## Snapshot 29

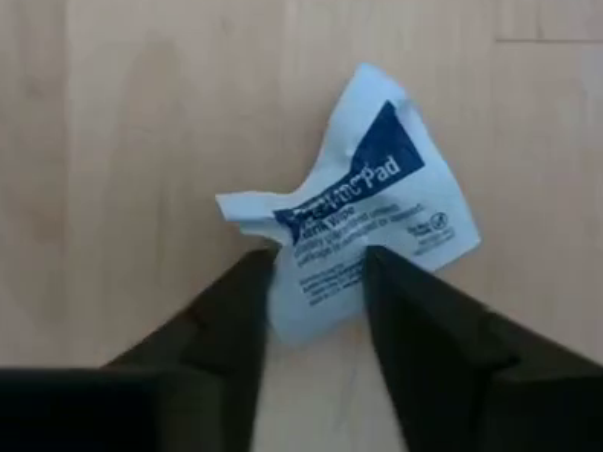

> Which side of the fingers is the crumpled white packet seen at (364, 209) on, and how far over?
right 0.3 inches
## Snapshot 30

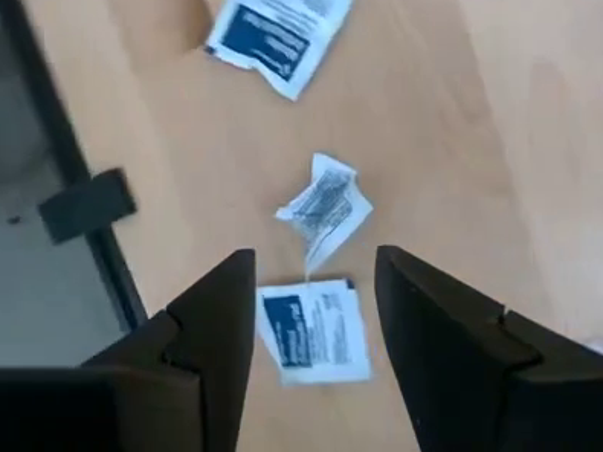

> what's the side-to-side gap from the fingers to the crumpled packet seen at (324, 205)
right 0.5 inches
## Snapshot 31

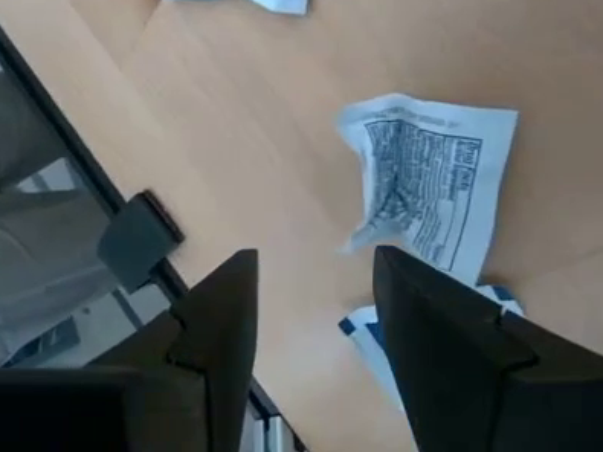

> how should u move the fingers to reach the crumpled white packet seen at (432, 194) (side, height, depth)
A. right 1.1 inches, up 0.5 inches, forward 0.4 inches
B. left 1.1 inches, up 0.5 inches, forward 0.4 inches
A.
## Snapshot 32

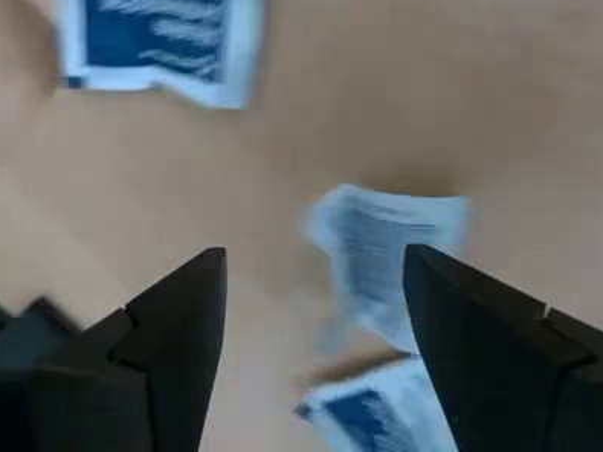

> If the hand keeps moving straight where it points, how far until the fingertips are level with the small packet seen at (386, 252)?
0.5 inches
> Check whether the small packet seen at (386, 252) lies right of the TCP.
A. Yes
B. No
A.
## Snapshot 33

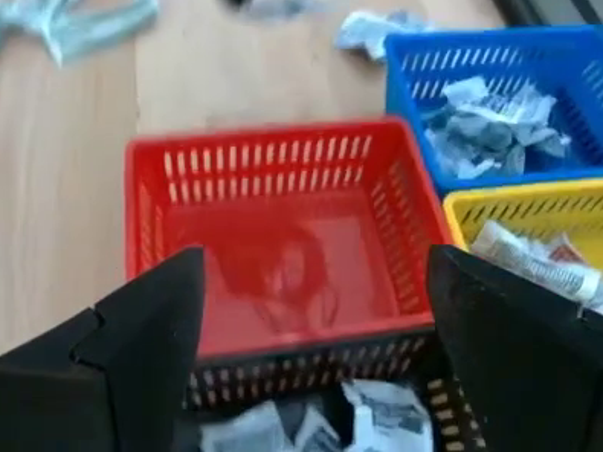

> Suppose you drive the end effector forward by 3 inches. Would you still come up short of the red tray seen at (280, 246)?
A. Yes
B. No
A.
